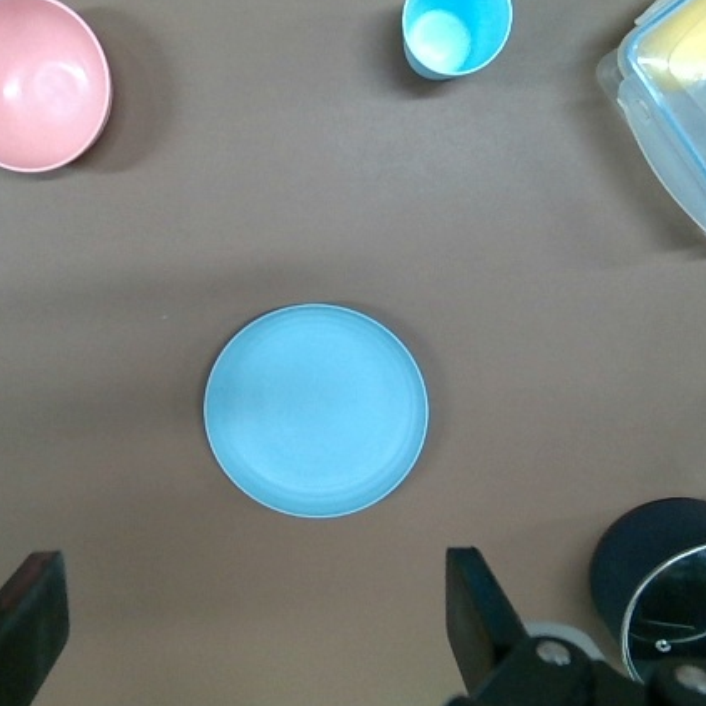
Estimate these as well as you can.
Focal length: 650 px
Prompt: Measure the width of the blue plate near (317,394) from the image. In m, please. Return JSON.
Response: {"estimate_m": 0.203}

Prompt: Can you tell how far the pink plate near (24,65) is from the camera in m? Return JSON.
Response: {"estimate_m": 0.536}

